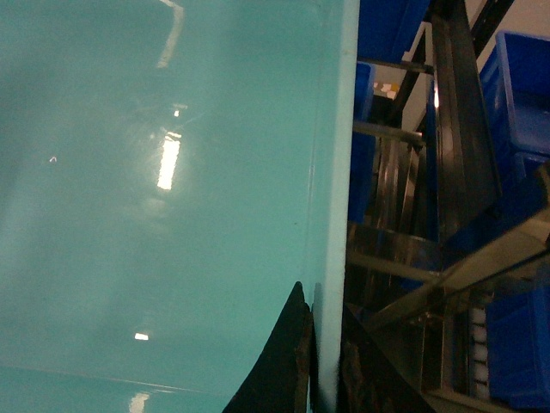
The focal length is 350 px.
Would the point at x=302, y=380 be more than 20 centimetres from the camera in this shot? no
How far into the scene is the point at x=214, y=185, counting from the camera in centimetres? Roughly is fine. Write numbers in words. eighteen centimetres
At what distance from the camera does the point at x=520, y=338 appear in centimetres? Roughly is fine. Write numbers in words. fifty-eight centimetres
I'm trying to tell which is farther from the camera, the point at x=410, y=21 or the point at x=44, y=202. the point at x=410, y=21
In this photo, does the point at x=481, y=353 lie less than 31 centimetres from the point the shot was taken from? no
